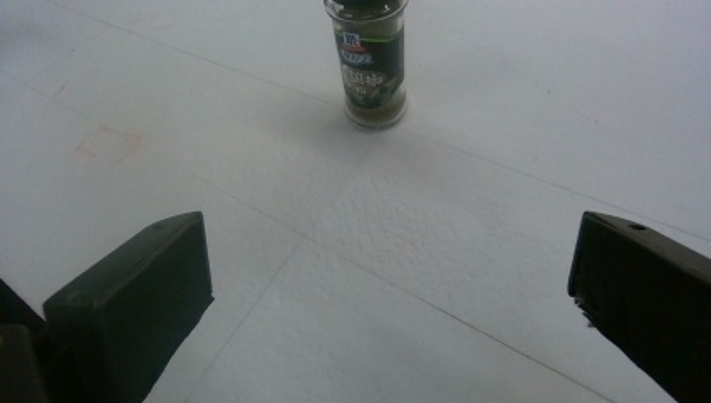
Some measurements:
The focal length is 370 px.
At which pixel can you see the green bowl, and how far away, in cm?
I can't answer that: there isn't a green bowl in the photo.

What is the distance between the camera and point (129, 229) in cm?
around 21.8 cm

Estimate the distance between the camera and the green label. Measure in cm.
around 19.4 cm

